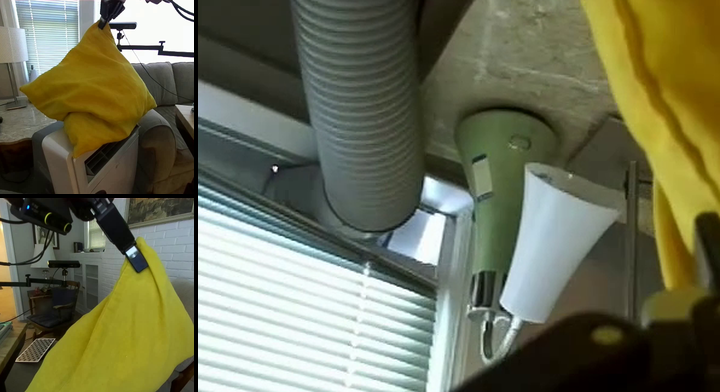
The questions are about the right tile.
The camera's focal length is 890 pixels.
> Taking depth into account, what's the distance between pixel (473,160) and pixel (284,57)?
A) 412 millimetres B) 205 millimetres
A
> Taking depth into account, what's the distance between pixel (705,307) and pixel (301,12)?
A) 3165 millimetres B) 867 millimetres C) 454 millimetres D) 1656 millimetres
B
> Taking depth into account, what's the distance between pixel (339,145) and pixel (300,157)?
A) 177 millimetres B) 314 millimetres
B
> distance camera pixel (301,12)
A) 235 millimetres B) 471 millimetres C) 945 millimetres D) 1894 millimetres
C
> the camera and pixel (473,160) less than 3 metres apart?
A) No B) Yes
B
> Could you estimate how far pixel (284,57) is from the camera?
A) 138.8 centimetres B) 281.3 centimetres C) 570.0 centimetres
A
